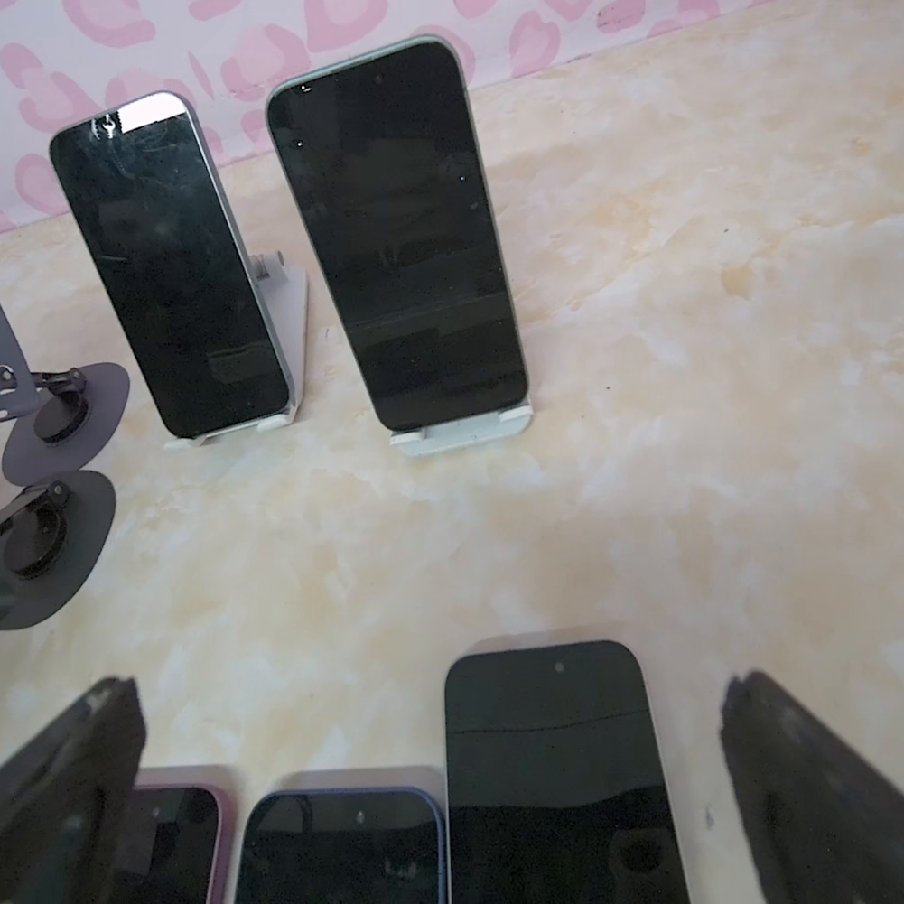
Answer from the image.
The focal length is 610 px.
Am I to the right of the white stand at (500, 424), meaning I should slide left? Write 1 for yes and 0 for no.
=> 0
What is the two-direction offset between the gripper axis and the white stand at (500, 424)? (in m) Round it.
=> 0.03 m right, then 0.06 m down
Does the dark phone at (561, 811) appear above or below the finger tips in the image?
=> below
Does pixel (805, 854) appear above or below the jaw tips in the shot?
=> below
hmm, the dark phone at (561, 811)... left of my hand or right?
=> right
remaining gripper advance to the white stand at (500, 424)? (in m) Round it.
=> 0.18 m
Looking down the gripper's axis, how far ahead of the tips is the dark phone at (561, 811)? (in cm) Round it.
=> 5 cm
